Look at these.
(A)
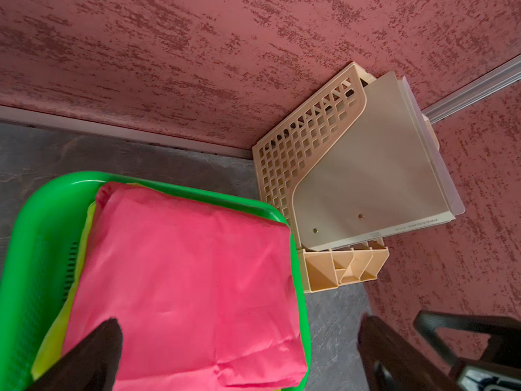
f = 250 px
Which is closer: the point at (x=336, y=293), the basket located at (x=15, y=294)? The basket located at (x=15, y=294)
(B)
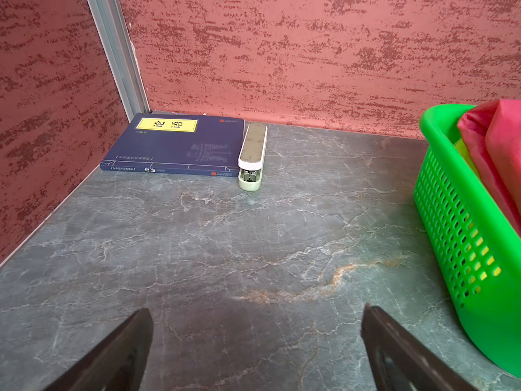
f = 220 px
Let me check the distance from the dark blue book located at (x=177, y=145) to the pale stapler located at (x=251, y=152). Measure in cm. 12.7 centimetres
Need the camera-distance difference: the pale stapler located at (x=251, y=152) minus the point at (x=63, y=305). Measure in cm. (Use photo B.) 9.2 centimetres
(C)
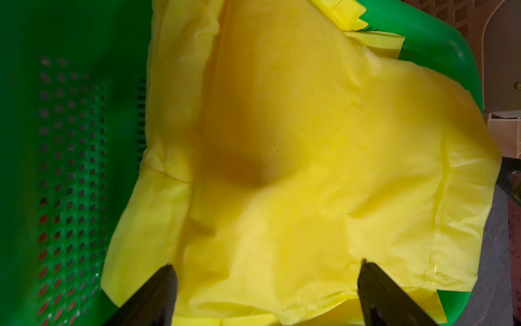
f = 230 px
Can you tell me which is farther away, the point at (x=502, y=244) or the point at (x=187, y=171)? The point at (x=502, y=244)
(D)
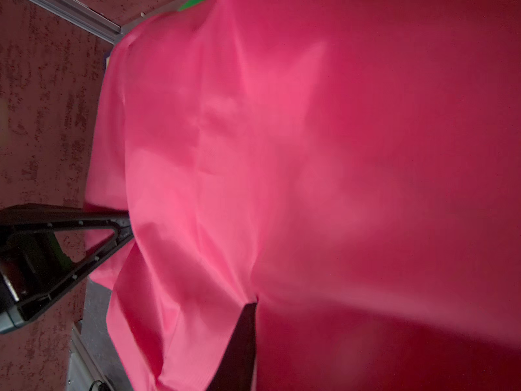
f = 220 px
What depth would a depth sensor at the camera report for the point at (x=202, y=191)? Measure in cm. 9.9 centimetres
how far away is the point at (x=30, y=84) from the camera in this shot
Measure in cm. 47.5 centimetres
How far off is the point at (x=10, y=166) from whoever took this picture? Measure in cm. 47.6 centimetres
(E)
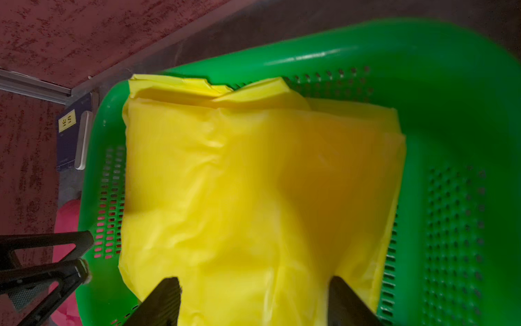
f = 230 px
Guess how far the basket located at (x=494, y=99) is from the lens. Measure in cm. 10.1 centimetres
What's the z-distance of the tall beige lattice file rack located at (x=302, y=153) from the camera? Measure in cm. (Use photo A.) 48.3 centimetres
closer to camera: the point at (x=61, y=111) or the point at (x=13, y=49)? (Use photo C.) The point at (x=13, y=49)
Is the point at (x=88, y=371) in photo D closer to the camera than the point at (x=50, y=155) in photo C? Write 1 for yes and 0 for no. 0
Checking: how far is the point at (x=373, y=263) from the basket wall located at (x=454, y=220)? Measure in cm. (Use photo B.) 7.6 centimetres
